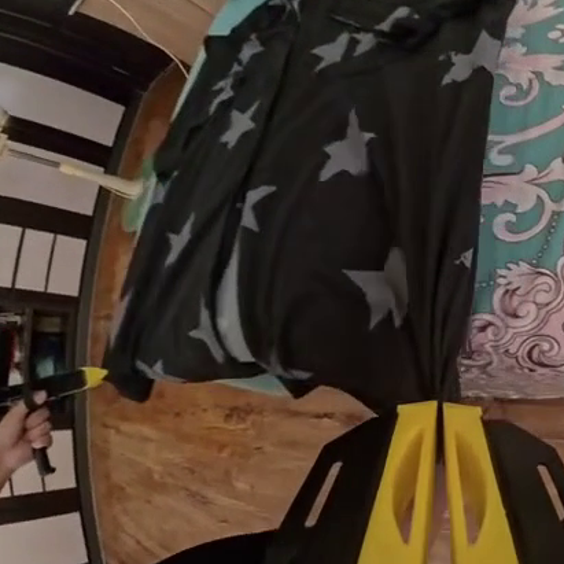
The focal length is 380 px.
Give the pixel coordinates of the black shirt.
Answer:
[319, 196]

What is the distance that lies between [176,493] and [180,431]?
298mm

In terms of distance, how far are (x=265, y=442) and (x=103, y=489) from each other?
6.090ft

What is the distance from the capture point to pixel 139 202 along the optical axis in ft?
7.334

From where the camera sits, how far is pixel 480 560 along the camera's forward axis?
0.166ft

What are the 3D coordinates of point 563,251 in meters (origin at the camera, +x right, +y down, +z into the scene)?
(0.186, -0.034, 0.222)

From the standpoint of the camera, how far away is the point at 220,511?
1368mm

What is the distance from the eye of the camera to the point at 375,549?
6.0cm

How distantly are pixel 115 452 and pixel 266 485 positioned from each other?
147.4 centimetres

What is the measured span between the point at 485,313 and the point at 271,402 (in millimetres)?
1086

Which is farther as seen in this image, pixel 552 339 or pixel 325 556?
pixel 552 339

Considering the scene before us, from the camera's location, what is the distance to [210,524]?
1.405 m

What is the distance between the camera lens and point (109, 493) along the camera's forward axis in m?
2.309

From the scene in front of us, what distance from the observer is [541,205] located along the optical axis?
0.800 ft

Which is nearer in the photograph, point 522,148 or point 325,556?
point 325,556

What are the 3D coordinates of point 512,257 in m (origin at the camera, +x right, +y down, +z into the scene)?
(0.159, -0.027, 0.247)

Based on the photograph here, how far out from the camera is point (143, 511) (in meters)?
1.892

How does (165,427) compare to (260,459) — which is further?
(165,427)
